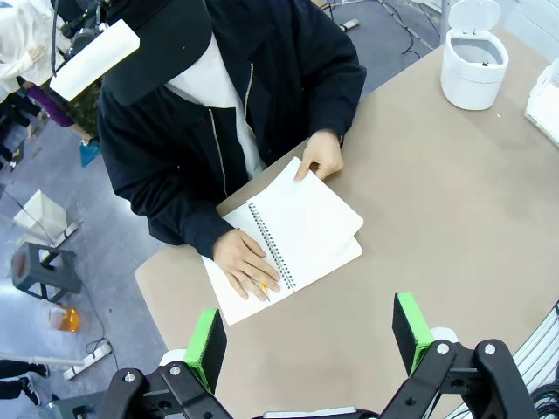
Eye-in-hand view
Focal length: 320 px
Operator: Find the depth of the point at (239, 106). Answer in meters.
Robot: 0.59 metres.
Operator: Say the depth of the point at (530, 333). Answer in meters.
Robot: 0.40 metres.
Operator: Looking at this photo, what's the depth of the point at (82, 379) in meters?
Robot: 1.49 metres.
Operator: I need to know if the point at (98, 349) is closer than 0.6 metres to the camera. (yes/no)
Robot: No.
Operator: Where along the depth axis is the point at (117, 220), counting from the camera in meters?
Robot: 1.84 metres.
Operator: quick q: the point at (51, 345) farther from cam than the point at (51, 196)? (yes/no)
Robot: No.
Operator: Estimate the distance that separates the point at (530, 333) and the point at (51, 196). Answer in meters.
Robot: 2.94 metres.
